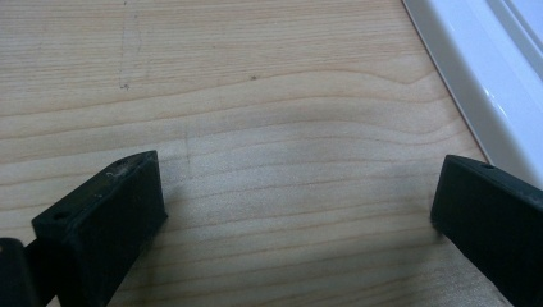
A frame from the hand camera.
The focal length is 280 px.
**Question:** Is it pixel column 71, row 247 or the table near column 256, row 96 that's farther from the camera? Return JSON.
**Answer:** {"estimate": "table near column 256, row 96"}

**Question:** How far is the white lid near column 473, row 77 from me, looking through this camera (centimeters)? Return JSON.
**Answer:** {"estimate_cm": 10.9}

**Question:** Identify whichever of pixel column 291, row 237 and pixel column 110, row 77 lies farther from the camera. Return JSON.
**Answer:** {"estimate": "pixel column 110, row 77"}

